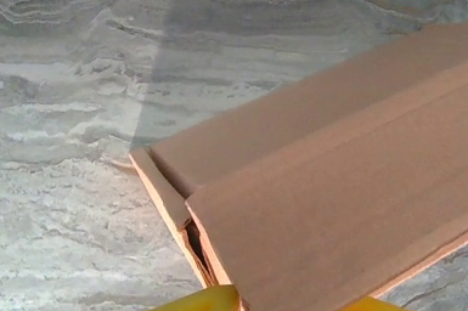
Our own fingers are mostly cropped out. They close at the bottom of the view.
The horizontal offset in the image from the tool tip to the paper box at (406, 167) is 28 mm right.
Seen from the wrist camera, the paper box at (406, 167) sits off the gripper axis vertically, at 22 mm up.
